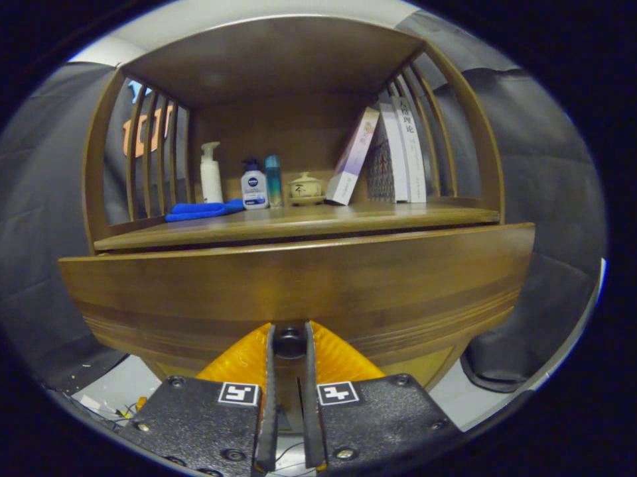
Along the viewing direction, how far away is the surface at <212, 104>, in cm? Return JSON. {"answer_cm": 42.7}
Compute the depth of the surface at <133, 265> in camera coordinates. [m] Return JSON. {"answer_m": 0.125}
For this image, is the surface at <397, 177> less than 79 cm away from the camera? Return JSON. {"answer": true}
